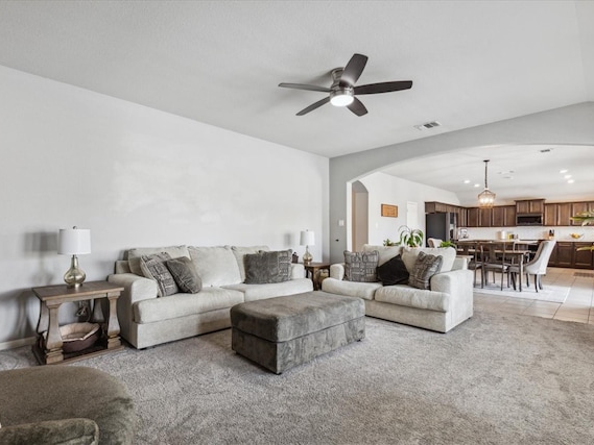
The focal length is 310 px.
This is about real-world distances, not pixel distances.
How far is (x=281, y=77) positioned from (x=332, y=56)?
0.63 meters

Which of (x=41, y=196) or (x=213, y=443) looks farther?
(x=41, y=196)

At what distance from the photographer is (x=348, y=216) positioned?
6.47 m

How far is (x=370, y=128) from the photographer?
15.8ft

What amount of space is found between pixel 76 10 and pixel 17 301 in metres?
2.74

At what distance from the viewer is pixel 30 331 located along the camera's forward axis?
10.3 feet

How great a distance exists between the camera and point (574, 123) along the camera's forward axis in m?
3.94

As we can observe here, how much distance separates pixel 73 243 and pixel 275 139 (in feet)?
11.3

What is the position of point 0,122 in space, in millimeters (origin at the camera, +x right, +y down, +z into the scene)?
(-2901, -981, 3008)

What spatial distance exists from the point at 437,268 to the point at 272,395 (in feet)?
8.46

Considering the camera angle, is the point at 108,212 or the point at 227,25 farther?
the point at 108,212

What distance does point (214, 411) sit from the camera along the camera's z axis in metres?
2.00

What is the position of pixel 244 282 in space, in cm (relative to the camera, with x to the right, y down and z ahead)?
(-74, 85, 438)

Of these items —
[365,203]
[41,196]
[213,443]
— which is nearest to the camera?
[213,443]

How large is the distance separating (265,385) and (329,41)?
2.79 metres

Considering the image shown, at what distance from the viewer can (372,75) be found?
10.5ft

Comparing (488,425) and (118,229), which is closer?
(488,425)

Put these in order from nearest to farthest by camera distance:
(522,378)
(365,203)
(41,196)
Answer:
(522,378)
(41,196)
(365,203)

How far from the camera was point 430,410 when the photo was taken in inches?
80.1

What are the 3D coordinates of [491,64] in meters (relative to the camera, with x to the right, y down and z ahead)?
(1.83, -1.50, 3.00)

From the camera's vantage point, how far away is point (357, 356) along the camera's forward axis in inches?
112

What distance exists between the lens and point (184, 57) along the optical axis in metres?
2.90

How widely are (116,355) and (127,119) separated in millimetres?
2742
